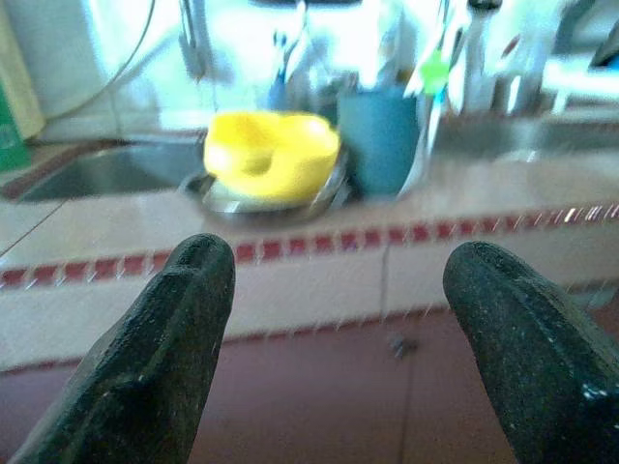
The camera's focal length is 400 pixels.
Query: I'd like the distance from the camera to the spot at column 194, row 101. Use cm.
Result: about 76.5cm
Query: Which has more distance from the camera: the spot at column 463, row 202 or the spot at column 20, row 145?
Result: the spot at column 20, row 145
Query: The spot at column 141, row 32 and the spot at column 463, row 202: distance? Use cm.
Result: about 64.9cm
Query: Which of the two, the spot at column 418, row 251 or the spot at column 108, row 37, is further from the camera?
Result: the spot at column 108, row 37
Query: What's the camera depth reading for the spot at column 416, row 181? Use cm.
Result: about 37.3cm
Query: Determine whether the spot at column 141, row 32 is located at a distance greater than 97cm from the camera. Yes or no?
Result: no
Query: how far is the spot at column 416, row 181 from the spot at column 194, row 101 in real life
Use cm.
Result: about 55.2cm
